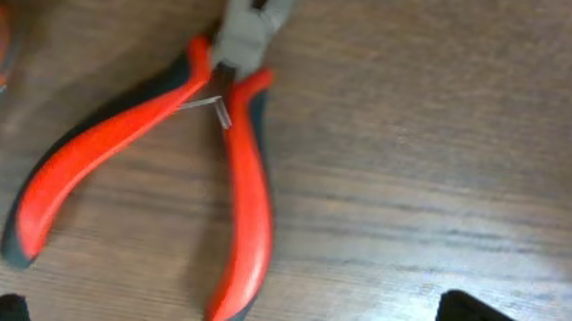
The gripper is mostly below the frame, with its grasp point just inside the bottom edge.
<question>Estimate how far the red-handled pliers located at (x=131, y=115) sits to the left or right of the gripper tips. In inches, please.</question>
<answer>1.0 inches left</answer>
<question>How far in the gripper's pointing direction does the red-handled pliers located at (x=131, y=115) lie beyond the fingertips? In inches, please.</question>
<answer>1.7 inches</answer>
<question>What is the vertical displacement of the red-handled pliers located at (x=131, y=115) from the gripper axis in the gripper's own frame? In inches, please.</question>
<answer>1.1 inches up</answer>
